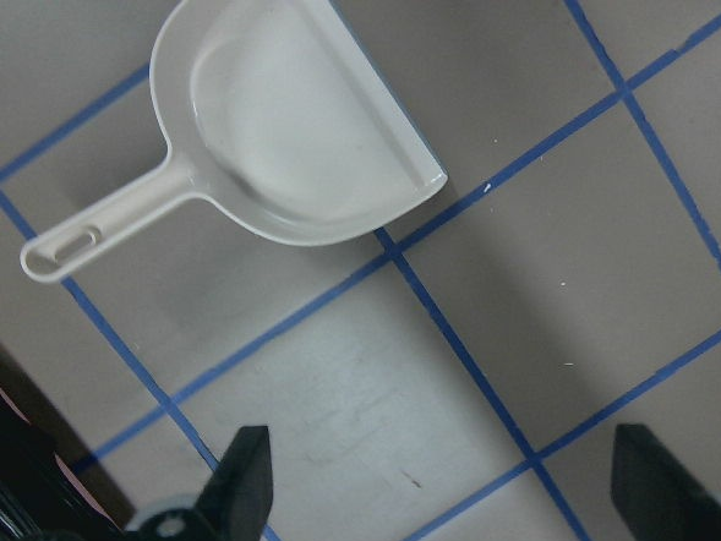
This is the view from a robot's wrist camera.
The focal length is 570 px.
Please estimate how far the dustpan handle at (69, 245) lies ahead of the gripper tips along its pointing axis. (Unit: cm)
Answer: 24.3 cm
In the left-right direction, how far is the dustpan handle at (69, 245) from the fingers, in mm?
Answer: Left 249 mm
